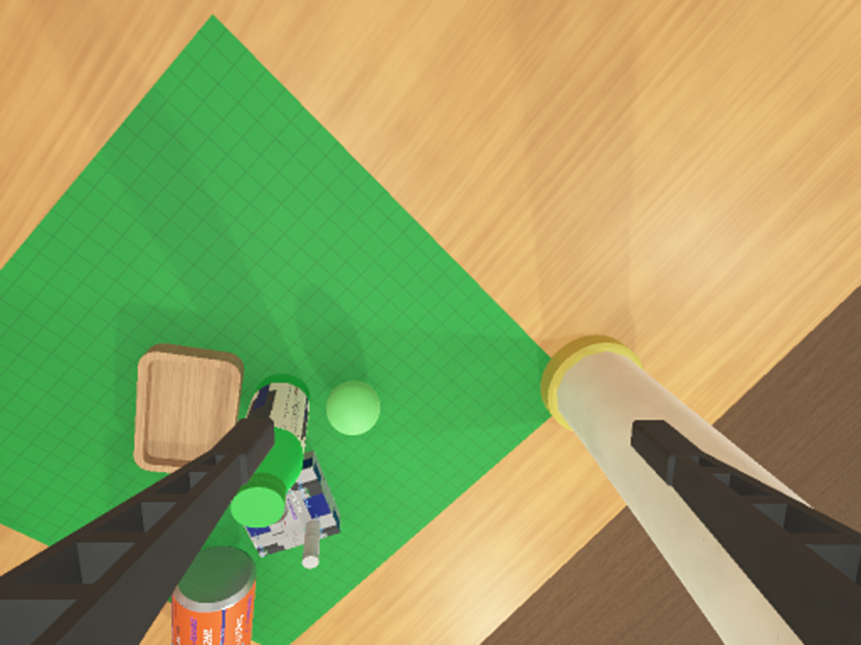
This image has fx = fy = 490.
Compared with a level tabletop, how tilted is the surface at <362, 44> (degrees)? approx. 0 deg
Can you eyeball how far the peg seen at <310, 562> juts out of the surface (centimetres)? approx. 3.9 cm
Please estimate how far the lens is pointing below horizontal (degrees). approx. 66 deg
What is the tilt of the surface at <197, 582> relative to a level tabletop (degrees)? approx. 90 deg
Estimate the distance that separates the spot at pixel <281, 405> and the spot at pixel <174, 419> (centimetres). approx. 10.4 cm
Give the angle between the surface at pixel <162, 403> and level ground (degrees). approx. 0 deg
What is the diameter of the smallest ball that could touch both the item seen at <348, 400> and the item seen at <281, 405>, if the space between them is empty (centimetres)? approx. 1.4 cm
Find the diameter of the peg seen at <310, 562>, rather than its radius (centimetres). approx. 1.3 cm
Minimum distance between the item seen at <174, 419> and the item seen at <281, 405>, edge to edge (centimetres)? approx. 1.0 cm
